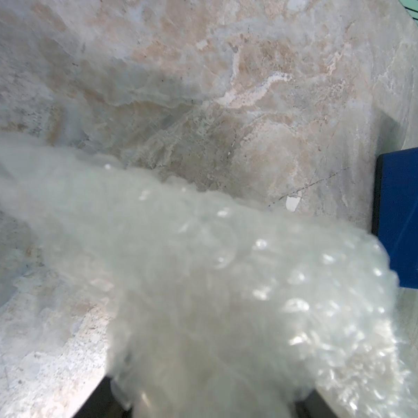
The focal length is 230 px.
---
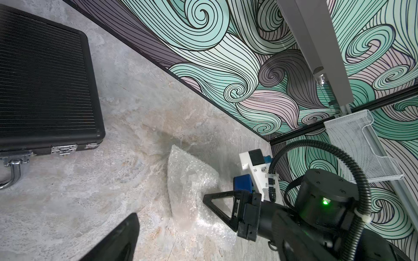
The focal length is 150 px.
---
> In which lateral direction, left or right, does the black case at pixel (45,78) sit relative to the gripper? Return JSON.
{"value": "left"}
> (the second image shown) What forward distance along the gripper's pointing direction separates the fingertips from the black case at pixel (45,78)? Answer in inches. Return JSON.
{"value_in": 6.6}
